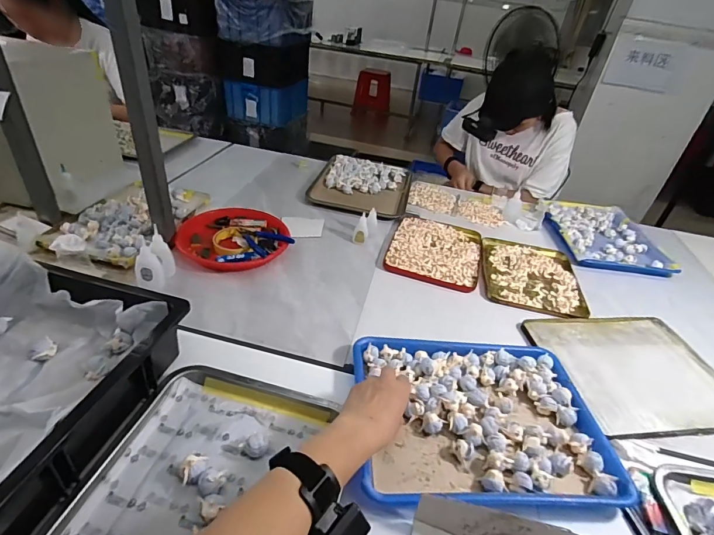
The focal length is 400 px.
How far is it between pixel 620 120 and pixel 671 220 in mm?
777

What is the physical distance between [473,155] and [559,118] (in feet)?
0.930

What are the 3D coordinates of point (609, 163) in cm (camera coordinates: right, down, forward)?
(120.2, -49.8, 189.3)

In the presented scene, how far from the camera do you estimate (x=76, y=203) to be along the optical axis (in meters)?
0.964

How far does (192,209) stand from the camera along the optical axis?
92.8cm

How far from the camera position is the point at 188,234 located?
0.831 m

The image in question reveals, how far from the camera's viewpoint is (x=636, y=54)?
1657 millimetres

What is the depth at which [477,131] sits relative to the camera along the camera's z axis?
3.659ft

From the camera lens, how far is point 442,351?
0.616 meters

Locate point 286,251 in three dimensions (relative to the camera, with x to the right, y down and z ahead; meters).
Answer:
(-0.144, -0.033, 0.810)

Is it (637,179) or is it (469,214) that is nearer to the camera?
(469,214)

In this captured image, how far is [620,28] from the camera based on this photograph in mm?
1655

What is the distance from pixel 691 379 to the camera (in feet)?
2.100

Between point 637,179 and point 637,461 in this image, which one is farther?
point 637,179

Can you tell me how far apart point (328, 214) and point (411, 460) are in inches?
25.65

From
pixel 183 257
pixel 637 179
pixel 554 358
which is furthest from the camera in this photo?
pixel 637 179

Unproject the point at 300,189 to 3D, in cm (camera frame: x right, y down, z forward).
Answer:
(-14.8, -20.7, 105.0)

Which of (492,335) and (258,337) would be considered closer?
(258,337)

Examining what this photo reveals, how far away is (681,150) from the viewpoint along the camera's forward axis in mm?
1709

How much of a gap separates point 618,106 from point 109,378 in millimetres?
2145

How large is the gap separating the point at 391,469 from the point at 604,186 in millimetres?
1975

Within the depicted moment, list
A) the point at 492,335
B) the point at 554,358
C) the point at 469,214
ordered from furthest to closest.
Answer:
the point at 469,214
the point at 492,335
the point at 554,358

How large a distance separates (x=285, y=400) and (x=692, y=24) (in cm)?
201.6
